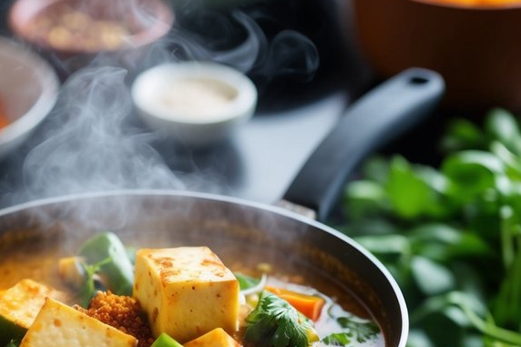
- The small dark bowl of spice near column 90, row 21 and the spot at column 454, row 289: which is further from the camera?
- My answer is the small dark bowl of spice near column 90, row 21.
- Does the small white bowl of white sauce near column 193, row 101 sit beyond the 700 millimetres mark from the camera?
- Yep
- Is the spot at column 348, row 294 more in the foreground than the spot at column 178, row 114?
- Yep
